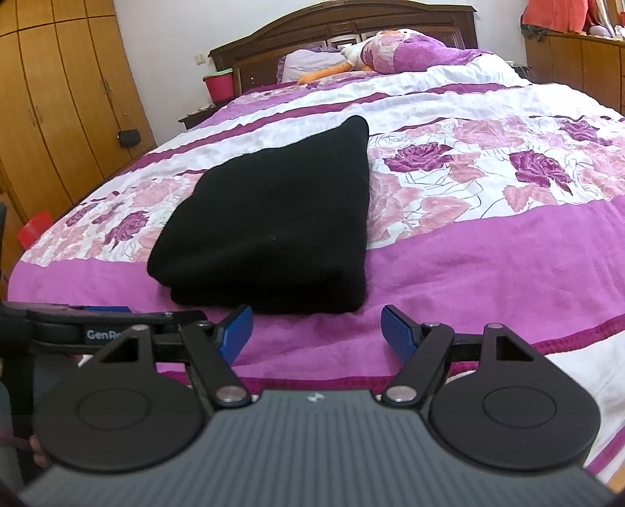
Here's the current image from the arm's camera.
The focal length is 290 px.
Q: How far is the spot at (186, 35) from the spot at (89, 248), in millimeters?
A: 2491 millimeters
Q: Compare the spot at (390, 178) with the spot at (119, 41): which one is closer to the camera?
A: The spot at (390, 178)
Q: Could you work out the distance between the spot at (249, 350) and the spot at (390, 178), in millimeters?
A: 233 millimeters
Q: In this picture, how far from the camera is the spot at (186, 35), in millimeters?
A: 1889 millimeters
